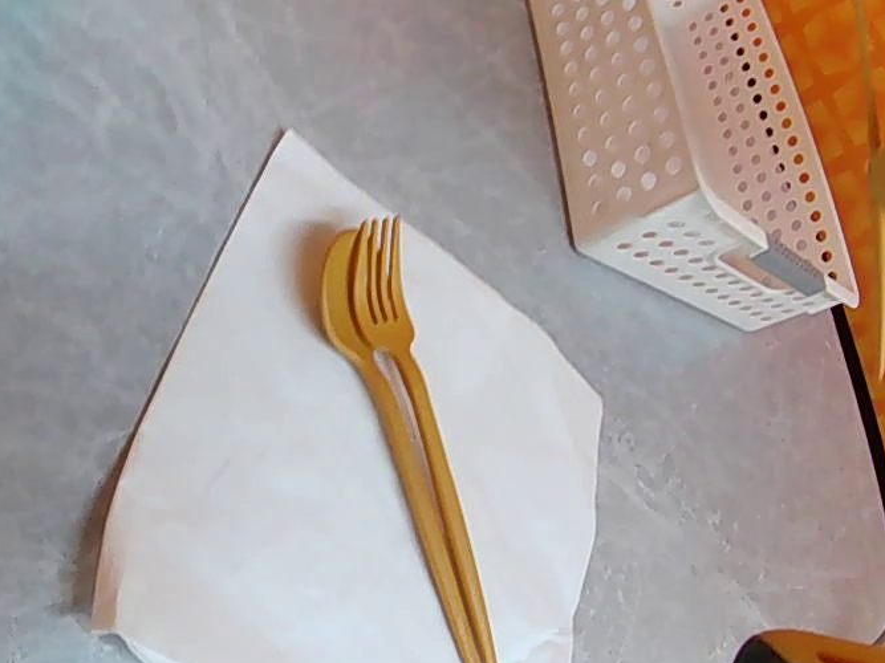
If the tan fork at (382, 301) were picked up and set down at the white perforated basket at (660, 92), it would have traveled across the image to the right.
The way the tan fork at (382, 301) must go, vertically in the frame, to land at the white perforated basket at (660, 92) is up.
